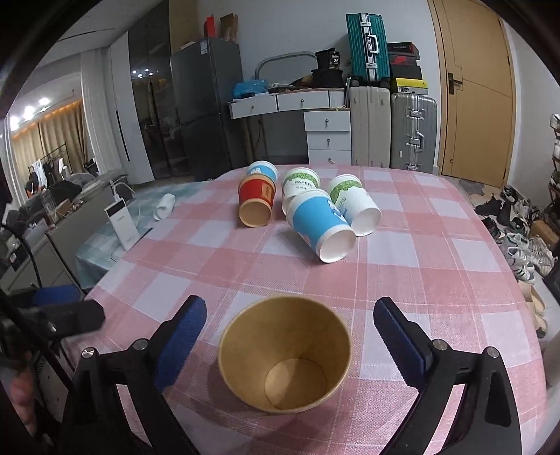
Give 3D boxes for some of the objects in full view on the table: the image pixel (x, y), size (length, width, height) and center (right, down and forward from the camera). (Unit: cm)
brown paper cup: [280, 354], [7.2, 5.7, 8.1], [0.6, 9.5, 12.7] cm

